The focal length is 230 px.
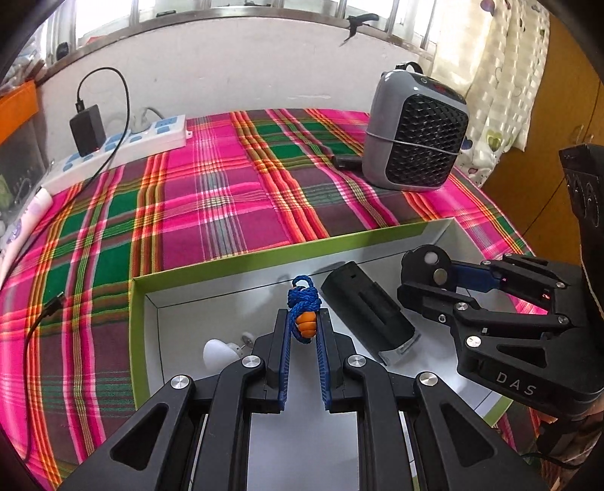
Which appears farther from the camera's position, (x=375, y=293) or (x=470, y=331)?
(x=375, y=293)

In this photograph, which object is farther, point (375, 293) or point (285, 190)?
point (285, 190)

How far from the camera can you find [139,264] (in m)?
0.144

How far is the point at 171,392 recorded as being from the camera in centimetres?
5.7

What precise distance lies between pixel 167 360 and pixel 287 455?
0.282ft

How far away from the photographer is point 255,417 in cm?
10.0

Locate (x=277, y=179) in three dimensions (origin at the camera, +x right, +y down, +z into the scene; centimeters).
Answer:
(-2.5, -7.7, 22.3)

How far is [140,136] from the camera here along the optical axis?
22.4cm

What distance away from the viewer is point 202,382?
68 mm

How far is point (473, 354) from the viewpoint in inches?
2.74

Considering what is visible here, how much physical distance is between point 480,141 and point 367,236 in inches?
28.19

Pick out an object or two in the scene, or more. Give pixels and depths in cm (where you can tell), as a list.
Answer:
- plaid cloth (211, 196): 19.7 cm
- green-edged box (242, 261): 12.3 cm
- disc (427, 270): 13.9 cm
- blue cord (305, 302)
- black battery-like block (370, 314): 12.4 cm
- white power strip (125, 147): 21.3 cm

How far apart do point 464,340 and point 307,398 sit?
0.085m

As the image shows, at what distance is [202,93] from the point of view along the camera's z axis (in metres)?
0.337

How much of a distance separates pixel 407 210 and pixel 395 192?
27mm

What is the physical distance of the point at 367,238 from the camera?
0.479ft

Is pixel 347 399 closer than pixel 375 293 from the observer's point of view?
Yes

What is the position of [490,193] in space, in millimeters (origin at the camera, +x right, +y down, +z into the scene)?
(818, -274, 741)
